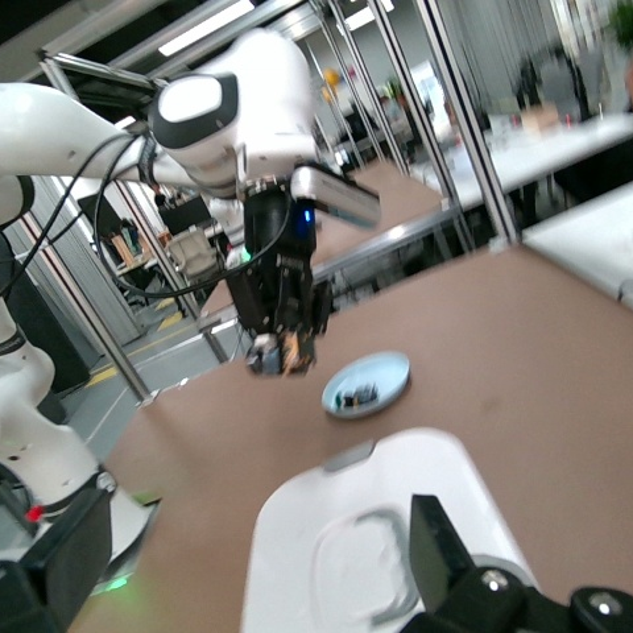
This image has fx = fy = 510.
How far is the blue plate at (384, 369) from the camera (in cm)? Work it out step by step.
Real span ≈ 18.7 cm
Opposite edges: (323, 407), (409, 364)
Apparent span = √((409 − 323)² + (407 − 364)²) = 96 px
Depth = focal length × real span ÷ apparent span = 510 × 18.7 ÷ 96 = 99.3 cm
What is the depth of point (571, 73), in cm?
220.1
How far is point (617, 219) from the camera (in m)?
1.177
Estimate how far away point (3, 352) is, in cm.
79.2
